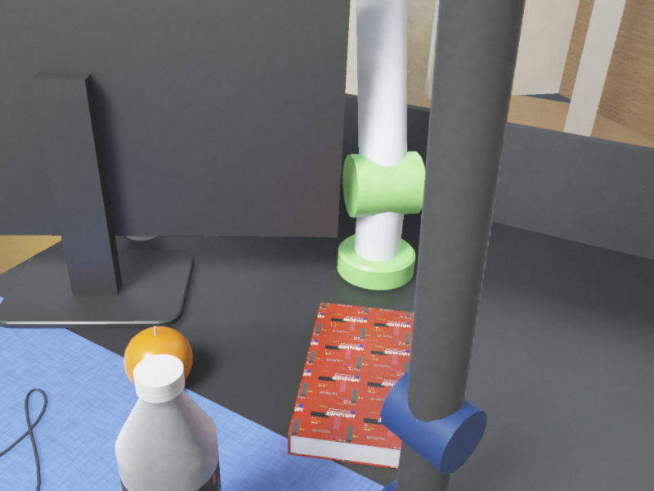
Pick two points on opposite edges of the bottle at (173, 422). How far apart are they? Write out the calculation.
Physical size ~ 5.7 cm
Endpoints: (125, 422), (213, 422)
Size in pixels = 213 - 125 = 88 px
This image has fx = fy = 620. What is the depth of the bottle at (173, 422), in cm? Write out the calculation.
Distance = focal length * physical size / size in pixels = 620 * 5.7 / 88 = 40.2 cm
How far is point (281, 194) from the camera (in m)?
0.75
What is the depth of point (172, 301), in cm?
77.4
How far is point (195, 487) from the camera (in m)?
0.41
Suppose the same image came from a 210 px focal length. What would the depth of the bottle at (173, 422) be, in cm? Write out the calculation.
Distance = focal length * physical size / size in pixels = 210 * 5.7 / 88 = 13.6 cm
